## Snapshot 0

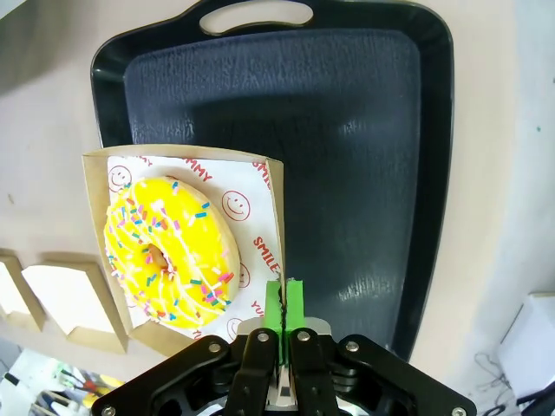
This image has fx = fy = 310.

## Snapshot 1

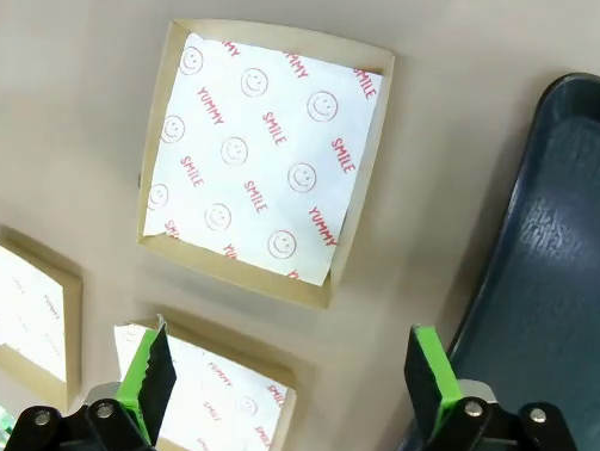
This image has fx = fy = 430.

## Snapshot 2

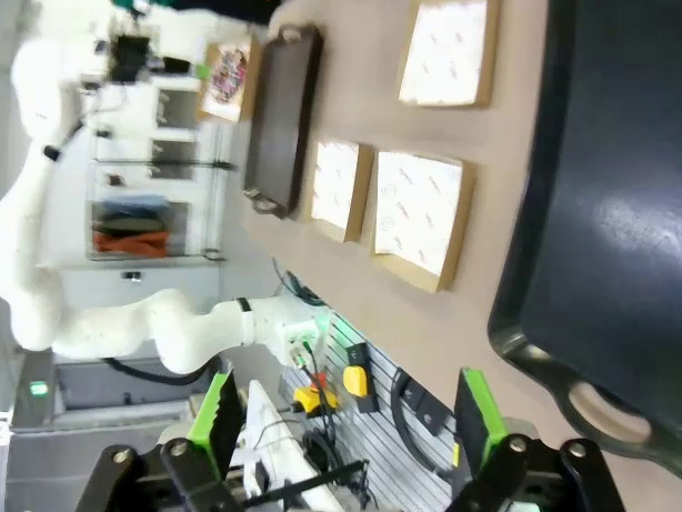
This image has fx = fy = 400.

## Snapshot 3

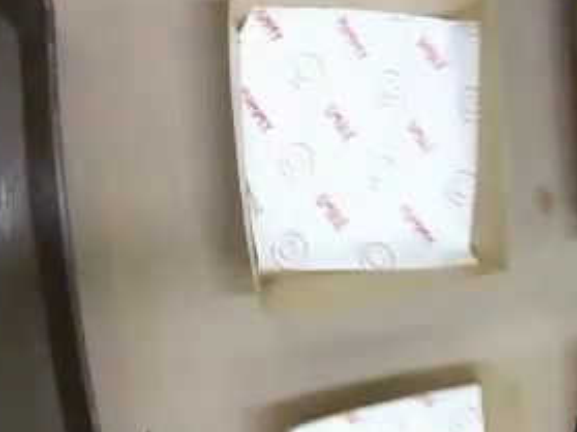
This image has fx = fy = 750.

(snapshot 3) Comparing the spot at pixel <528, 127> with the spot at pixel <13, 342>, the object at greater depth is the spot at pixel <528, 127>.
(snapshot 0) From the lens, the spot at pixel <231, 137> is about 0.249 m away.
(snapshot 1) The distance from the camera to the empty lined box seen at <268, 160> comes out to 0.253 m.
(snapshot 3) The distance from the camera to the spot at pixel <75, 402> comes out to 0.345 m.
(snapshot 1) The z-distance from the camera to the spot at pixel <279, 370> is 0.283 m.
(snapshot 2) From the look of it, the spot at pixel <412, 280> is 0.455 m from the camera.
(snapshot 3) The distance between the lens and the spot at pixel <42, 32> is 0.309 m.
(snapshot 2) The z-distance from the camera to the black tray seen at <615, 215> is 0.269 m.
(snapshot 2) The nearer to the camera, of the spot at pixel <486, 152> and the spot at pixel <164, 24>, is the spot at pixel <486, 152>.
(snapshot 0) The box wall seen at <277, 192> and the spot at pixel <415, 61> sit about 0.163 m from each other.
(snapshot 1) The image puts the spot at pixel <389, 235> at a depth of 0.246 m.
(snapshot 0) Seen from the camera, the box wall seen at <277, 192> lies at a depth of 0.145 m.
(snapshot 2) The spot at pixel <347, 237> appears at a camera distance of 0.576 m.
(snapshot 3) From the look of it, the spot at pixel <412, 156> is 0.382 m from the camera.
